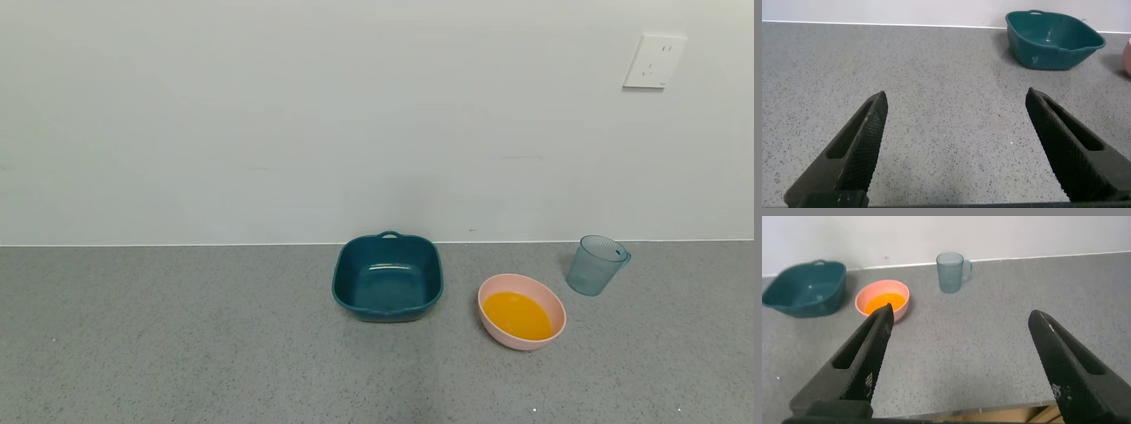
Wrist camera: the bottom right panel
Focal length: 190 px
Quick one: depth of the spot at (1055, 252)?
Roughly 29.9 inches from the viewpoint.
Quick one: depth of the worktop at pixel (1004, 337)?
Roughly 20.0 inches from the viewpoint.
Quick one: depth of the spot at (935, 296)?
Roughly 24.6 inches from the viewpoint.
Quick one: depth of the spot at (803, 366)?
Roughly 18.3 inches from the viewpoint.
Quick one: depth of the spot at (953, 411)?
Roughly 15.2 inches from the viewpoint.
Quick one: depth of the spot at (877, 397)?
Roughly 16.1 inches from the viewpoint.
